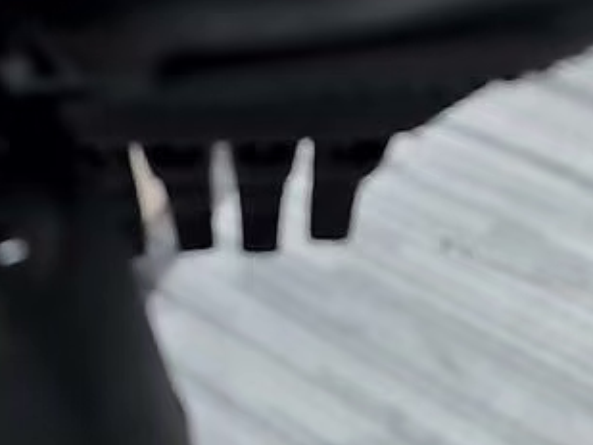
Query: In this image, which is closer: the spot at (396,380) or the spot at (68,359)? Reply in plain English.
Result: The spot at (68,359) is closer to the camera.
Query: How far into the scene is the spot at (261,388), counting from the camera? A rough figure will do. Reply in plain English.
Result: Close to 69 cm.
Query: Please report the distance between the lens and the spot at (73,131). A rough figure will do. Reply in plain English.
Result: The depth is 8 cm.
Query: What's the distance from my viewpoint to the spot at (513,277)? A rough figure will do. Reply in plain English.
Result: Around 74 cm.
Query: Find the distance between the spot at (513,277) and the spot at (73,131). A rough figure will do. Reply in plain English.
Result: ~73 cm
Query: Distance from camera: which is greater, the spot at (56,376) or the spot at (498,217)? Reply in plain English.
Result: The spot at (498,217).
